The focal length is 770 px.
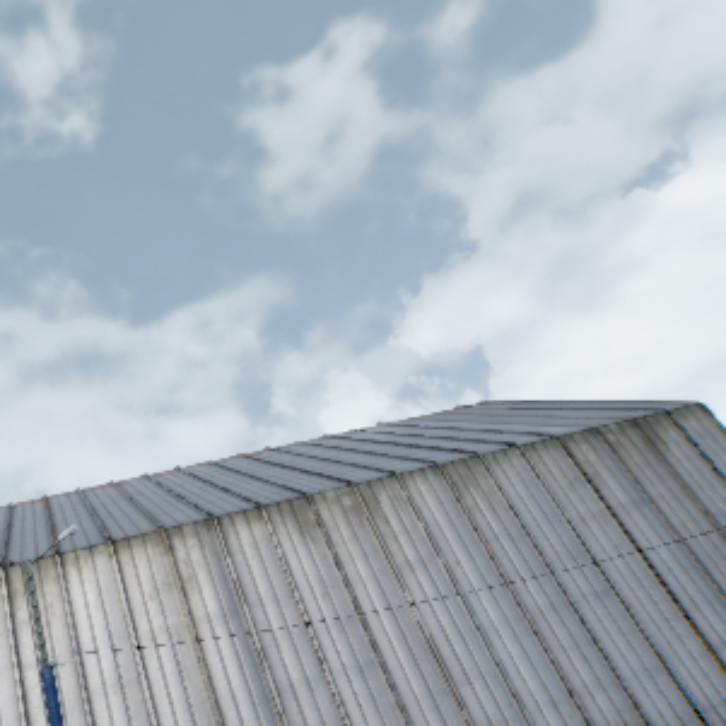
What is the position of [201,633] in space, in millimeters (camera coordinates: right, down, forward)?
(-4159, 6956, 18852)

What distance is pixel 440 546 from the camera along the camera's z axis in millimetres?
22243

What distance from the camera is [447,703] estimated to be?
63.0ft

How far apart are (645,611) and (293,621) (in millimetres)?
9723

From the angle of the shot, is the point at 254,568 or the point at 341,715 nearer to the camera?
the point at 341,715

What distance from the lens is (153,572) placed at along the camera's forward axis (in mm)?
19644

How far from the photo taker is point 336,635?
19691 mm

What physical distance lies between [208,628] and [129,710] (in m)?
2.78

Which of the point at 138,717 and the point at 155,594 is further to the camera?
the point at 155,594

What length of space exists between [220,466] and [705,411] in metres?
17.9

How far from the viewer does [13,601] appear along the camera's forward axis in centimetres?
1820

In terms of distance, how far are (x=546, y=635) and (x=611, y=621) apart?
198cm

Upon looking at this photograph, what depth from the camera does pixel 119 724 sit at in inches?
665

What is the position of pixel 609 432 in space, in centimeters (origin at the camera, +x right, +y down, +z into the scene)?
(771, 246, 2668)

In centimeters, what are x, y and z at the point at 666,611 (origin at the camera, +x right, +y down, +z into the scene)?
(805, 694, 2245)

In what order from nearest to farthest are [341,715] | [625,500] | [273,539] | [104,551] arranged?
[341,715], [104,551], [273,539], [625,500]

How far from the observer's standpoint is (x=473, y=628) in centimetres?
2074

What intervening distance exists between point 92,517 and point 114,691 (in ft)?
26.0

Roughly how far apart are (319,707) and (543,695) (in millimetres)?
5709

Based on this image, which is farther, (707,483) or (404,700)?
(707,483)

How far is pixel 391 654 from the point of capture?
19689 millimetres

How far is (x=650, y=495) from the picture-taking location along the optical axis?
2520cm

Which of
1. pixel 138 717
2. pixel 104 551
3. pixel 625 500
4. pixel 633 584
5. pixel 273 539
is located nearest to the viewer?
pixel 138 717
